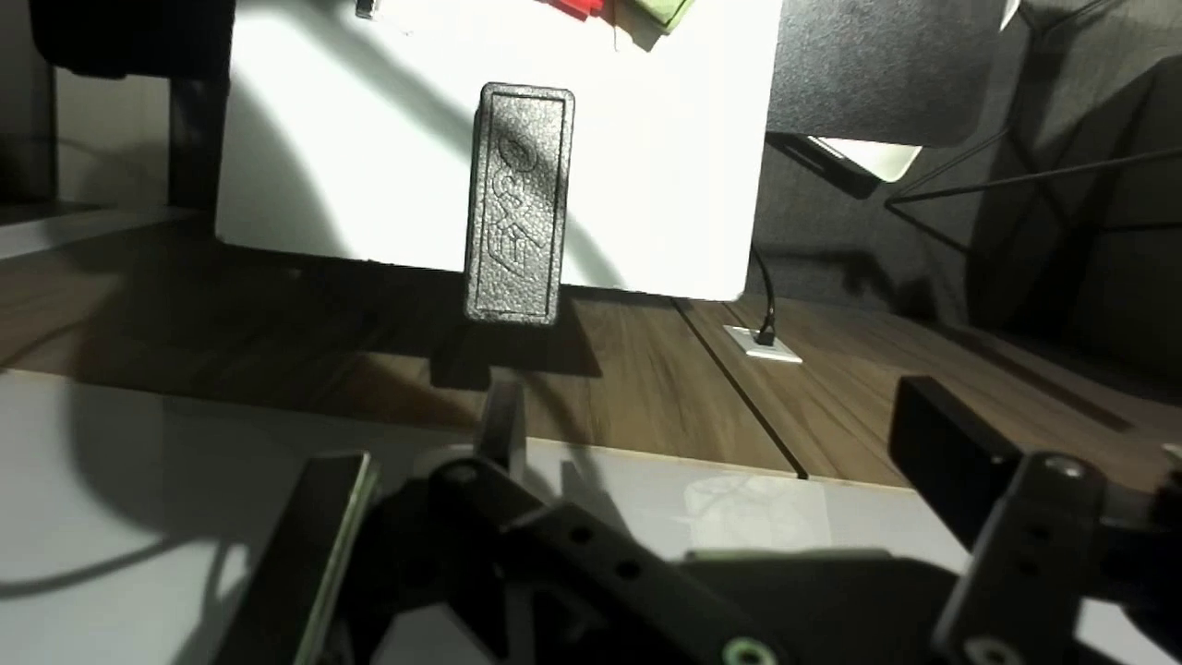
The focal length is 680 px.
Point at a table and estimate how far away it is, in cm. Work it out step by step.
Pixel: (669, 186)
Edge pixels: (230, 98), (762, 152)
Size in the image = √((762 − 230)² + (152 − 98)²) = 535 px
Actual size ≈ 29.9 cm
Distance = focal length × actual size / size in the image = 680 × 29.9 / 535 = 38.0 cm
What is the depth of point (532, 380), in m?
0.722
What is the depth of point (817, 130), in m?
0.436
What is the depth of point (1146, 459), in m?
0.830
